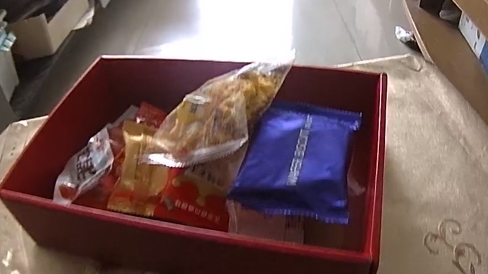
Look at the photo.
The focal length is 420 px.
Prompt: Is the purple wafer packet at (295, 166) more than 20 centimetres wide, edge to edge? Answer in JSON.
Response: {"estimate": false}

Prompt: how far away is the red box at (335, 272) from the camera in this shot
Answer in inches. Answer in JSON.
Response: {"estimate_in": 9}

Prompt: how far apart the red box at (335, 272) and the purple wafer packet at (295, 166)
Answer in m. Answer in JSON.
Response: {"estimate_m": 0.07}

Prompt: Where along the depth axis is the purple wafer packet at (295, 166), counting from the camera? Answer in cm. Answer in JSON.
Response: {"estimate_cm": 26}

